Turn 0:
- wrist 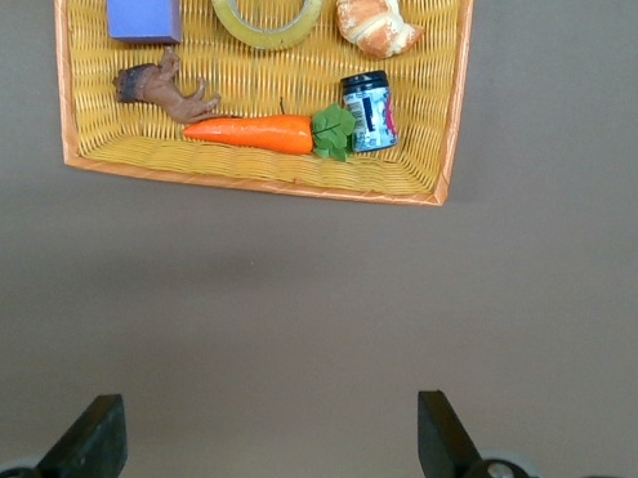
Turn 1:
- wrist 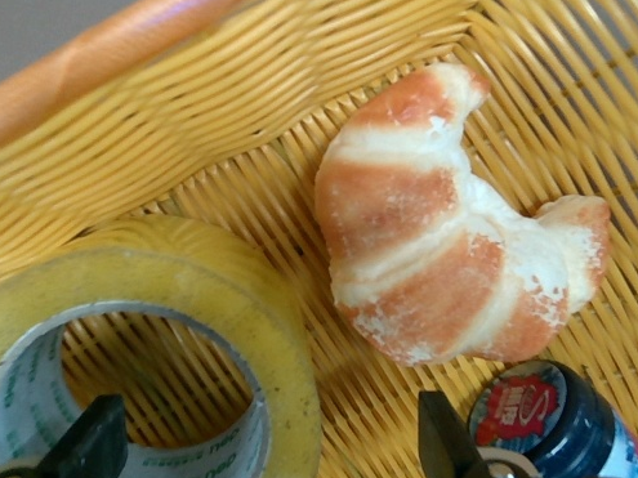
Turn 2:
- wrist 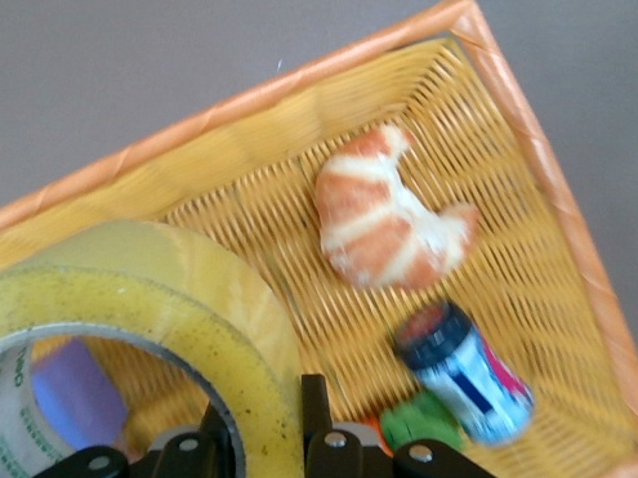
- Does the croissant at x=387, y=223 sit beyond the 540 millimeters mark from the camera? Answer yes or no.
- no
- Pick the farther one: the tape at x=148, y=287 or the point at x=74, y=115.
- the point at x=74, y=115
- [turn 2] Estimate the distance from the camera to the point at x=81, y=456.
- 110 millimeters
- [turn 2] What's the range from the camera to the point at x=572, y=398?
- 330 millimeters
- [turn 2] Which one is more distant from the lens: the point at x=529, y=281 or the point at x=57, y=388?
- the point at x=529, y=281
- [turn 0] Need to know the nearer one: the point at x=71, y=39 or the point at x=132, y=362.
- the point at x=71, y=39
